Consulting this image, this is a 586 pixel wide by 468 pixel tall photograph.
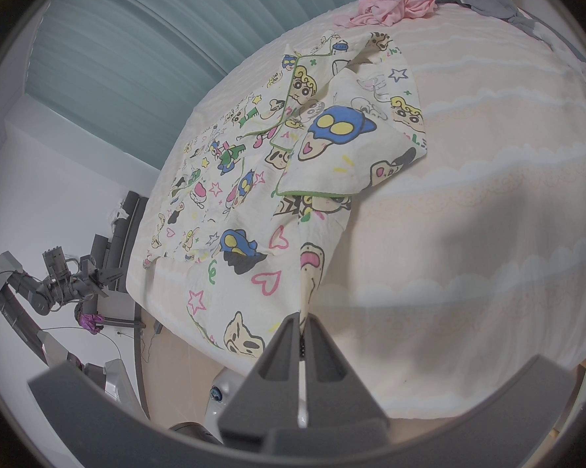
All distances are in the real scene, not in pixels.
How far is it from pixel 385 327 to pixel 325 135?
0.132 metres

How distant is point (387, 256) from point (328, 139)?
8.6 cm

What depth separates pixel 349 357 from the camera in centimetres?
9.9

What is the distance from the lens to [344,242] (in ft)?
0.405

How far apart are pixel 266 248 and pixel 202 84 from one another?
5.672ft

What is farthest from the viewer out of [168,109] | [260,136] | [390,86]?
[168,109]

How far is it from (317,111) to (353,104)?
7.1 cm

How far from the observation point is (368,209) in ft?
0.393

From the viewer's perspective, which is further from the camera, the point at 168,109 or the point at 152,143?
the point at 152,143

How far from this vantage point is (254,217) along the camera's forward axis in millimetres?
169

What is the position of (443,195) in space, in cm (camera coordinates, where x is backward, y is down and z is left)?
(-9.1, -2.6, -10.3)

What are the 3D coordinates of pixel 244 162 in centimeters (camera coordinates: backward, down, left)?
(-23.0, -10.2, 7.0)

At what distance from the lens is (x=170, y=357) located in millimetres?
997

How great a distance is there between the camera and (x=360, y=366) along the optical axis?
94mm

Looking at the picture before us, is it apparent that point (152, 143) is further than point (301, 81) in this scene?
Yes

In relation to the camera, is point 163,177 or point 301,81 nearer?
point 301,81

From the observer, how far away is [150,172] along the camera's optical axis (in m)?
1.774

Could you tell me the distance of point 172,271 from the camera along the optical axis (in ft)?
0.911

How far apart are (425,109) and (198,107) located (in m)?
1.428

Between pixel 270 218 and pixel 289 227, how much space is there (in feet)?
0.078

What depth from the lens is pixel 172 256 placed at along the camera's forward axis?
29.2 cm

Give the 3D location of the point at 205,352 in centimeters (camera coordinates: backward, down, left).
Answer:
(-19.2, 16.3, 12.0)

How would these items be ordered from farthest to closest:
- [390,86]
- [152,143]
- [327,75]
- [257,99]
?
[152,143] > [257,99] > [327,75] > [390,86]
